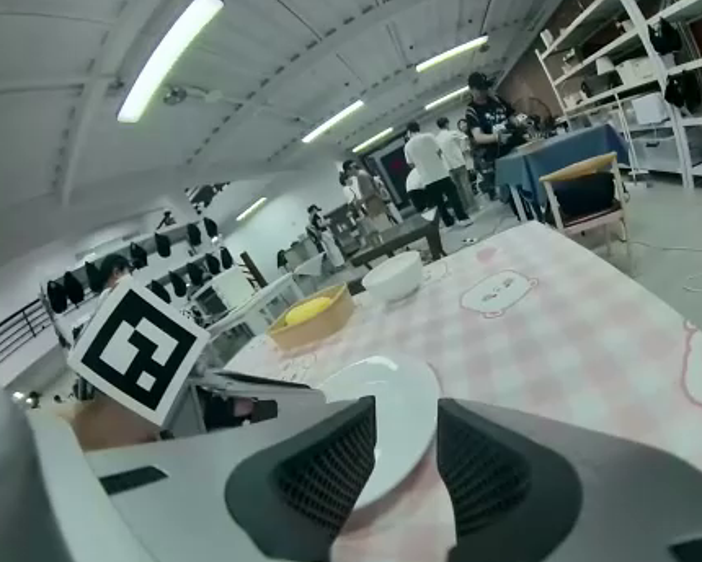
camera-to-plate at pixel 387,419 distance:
0.6 feet
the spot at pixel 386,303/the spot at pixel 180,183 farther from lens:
the spot at pixel 180,183
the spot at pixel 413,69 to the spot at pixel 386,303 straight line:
18.4 feet
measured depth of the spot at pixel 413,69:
12.8 feet
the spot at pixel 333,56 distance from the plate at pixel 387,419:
14.2 feet
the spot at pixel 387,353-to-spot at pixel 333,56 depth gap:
8.7 feet
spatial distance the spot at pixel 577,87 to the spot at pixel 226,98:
16.5 feet
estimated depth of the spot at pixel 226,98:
8.8 feet
